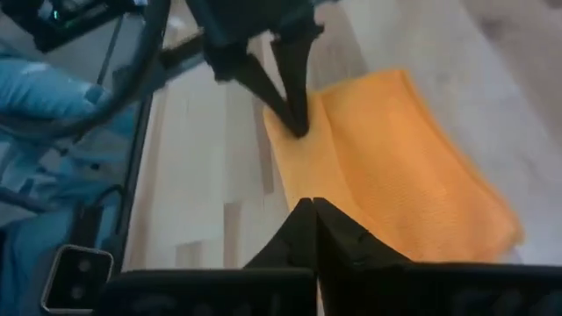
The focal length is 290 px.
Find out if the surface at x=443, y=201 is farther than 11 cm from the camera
Yep.
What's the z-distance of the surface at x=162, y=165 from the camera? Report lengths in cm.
Around 28.0 cm.
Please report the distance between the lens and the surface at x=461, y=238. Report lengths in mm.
Around 157 mm.
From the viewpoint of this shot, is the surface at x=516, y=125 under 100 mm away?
Nope.
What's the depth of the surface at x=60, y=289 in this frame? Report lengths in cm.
Around 19.1 cm.
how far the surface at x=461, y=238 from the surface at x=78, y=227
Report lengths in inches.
Around 10.6 in.
